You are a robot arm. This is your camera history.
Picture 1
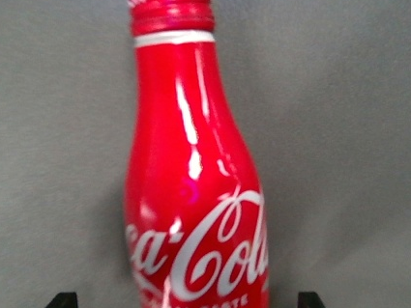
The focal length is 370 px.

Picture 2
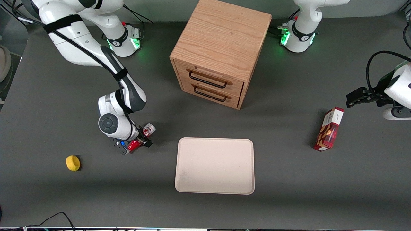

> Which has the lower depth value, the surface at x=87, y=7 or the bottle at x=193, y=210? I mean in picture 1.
bottle at x=193, y=210
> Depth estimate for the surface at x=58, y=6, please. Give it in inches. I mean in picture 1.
5.5
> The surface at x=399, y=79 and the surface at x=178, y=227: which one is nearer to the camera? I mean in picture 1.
surface at x=178, y=227
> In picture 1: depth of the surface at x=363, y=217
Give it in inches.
6.6
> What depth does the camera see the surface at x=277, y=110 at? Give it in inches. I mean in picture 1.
6.1
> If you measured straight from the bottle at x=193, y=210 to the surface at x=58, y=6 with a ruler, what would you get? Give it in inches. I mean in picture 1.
3.7
